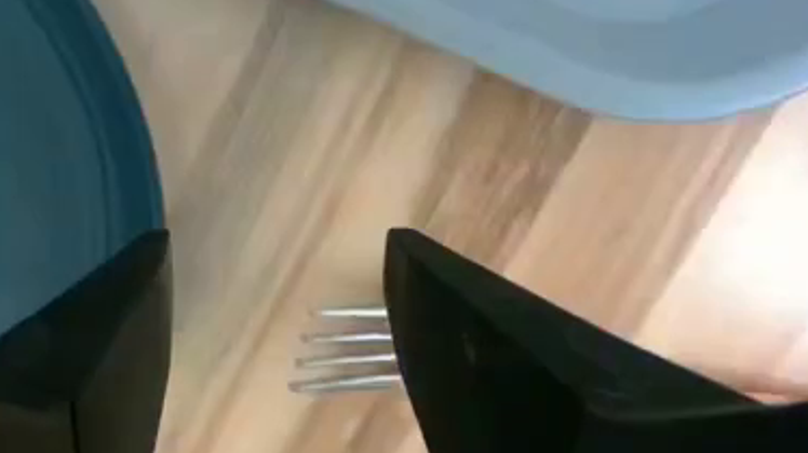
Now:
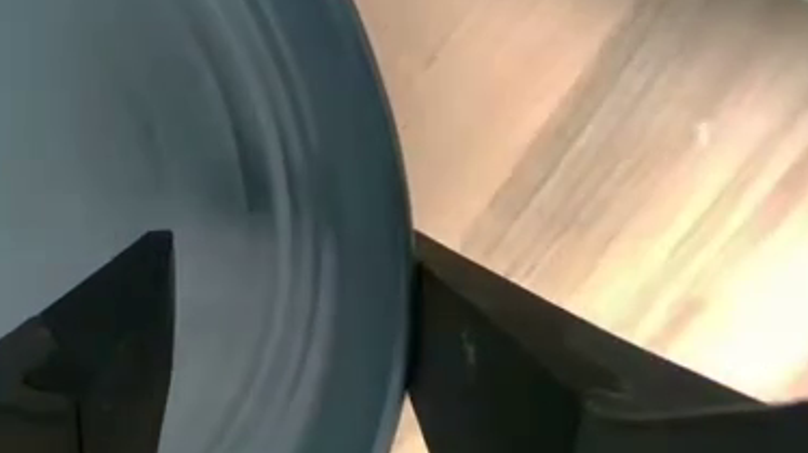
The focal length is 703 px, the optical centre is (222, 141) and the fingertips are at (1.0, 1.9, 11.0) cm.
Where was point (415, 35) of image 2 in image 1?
[137, 38]
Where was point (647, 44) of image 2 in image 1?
[277, 42]
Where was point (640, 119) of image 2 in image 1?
[282, 89]
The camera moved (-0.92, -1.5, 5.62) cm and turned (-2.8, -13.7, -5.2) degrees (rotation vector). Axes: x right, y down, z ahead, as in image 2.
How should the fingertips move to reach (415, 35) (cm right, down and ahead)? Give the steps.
In image 1: (137, 38)
Lens distortion: small
Without the rotation = (137, 38) rotated by (2.8, 13.7, 5.2) degrees = (317, 3)
Disparity in x = 317 − 415 = -98 px
Pixels from centre = 317 − 222 = 95 px
Depth = (focal length × move right − pixels from centre × move ahead) / disparity = (703 × (-0.92) − 95 × 5.62) / (-98) = (-646.76 − 533.9) / (-98) = -1180.66 / (-98) = 12.0 cm
Right of the camera = (x − centre x) × depth / focal length = (415 − 222) × 12.0 / 703 = 3.3 cm
Down from the camera = (y − centre y) × depth / focal length = (35 − 141) × 12.0 / 703 = -1.8 cm
Offset = (right, down, depth) − fingertips = (3.3, -1.8, 12.0) − (1.0, 1.9, 11.0) = (2.3, -3.7, 1.0) cm
Is that point where the fingertips would close? no
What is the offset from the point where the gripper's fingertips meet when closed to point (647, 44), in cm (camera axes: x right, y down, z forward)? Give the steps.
In image 1: (277, 42)
Lens distortion: small
Without the rotation = (277, 42) rotated by (2.8, 13.7, 5.2) degrees = (465, 14)
Disparity in x = 465 − 647 = -182 px
Pixels from centre = 465 − 222 = 243 px
Depth = (focal length × move right − pixels from centre × move ahead) / disparity = (703 × (-0.92) − 243 × 5.62) / (-182) = (-646.76 − 1365.66) / (-182) = -2012.42 / (-182) = 11.1 cm
Right of the camera = (x − centre x) × depth / focal length = (647 − 222) × 11.1 / 703 = 6.7 cm
Down from the camera = (y − centre y) × depth / focal length = (44 − 141) × 11.1 / 703 = -1.5 cm
Offset = (right, down, depth) − fingertips = (6.7, -1.5, 11.1) − (1.0, 1.9, 11.0) = (5.7, -3.4, 0.1) cm
Is that point where the fingertips would close? no
